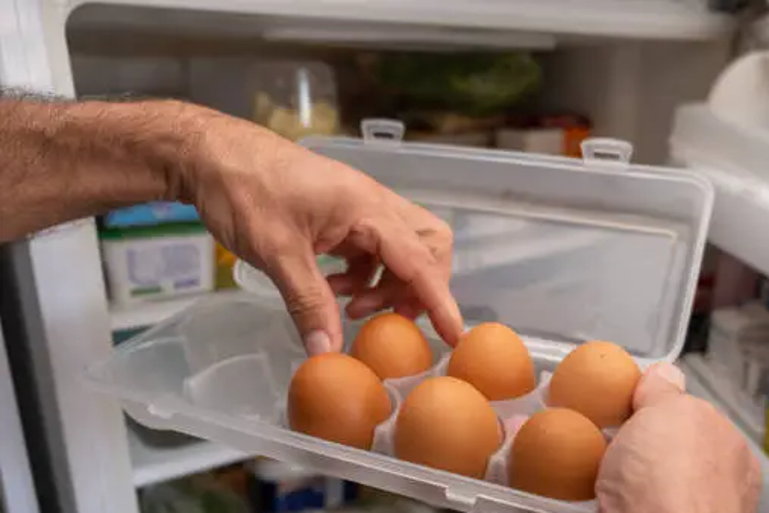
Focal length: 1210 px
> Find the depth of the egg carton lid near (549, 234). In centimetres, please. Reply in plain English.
Along the camera's viewing axis, the egg carton lid near (549, 234) is 65.0 cm out.
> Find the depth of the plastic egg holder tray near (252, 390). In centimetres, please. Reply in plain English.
Along the camera's viewing axis, the plastic egg holder tray near (252, 390) is 59.3 cm out.
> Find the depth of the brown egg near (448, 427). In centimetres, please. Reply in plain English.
Along the camera's viewing axis, the brown egg near (448, 427) is 49.9 cm out.
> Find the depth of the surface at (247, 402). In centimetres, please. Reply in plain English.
Along the camera's viewing axis, the surface at (247, 402) is 58.0 cm out.
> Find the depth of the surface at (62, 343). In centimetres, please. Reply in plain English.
Along the camera's viewing axis, the surface at (62, 343) is 57.5 cm out.
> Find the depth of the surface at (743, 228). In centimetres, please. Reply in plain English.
Along the camera's viewing axis, the surface at (743, 228) is 60.7 cm out.
